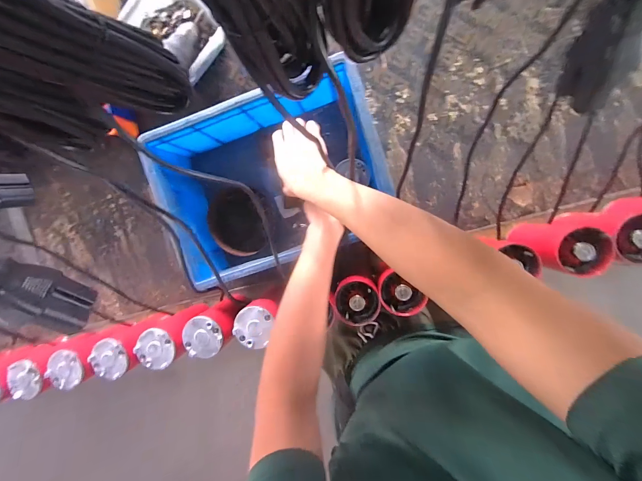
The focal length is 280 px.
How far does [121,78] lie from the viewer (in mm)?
225

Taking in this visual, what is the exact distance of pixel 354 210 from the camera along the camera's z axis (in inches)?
13.02

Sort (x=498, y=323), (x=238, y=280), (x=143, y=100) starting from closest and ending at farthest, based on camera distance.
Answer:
(x=498, y=323), (x=143, y=100), (x=238, y=280)

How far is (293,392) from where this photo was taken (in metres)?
0.310

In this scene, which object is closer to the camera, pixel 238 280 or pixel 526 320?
pixel 526 320

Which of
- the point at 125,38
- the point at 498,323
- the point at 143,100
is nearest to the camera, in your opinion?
the point at 125,38

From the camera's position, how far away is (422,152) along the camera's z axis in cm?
58.7

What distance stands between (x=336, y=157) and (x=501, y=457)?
55.3cm

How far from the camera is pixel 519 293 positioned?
0.707 feet

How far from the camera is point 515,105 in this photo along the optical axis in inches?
22.16

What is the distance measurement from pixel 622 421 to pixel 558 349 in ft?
0.146

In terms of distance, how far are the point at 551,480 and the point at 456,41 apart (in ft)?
2.263

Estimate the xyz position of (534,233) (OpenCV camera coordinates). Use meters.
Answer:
(0.418, -0.013, 0.552)

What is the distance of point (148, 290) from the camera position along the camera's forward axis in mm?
709

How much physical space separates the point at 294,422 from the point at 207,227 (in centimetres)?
43.4

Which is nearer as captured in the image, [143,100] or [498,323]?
[498,323]

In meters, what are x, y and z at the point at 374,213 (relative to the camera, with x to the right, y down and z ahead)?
(0.058, -0.029, 0.307)

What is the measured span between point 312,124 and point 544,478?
46.7cm

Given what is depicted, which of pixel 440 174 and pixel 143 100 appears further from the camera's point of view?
pixel 440 174

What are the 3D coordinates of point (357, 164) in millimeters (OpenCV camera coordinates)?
(77, -159, 587)

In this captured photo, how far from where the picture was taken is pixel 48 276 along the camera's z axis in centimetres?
12.7

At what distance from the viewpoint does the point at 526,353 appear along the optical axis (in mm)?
210

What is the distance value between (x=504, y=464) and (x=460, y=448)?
0.117ft
